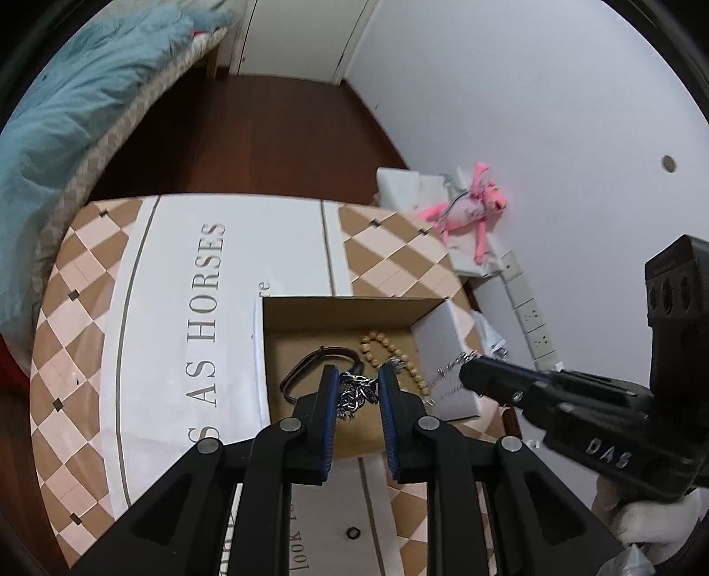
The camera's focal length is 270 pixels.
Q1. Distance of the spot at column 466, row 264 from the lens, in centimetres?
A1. 81.6 centimetres

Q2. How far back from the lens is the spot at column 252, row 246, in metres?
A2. 0.288 metres

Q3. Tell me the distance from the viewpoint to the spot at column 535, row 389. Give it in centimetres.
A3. 10.6 centimetres

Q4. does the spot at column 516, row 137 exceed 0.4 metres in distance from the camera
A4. Yes

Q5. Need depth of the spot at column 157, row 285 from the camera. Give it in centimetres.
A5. 22.5 centimetres

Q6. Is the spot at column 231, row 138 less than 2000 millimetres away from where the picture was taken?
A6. Yes

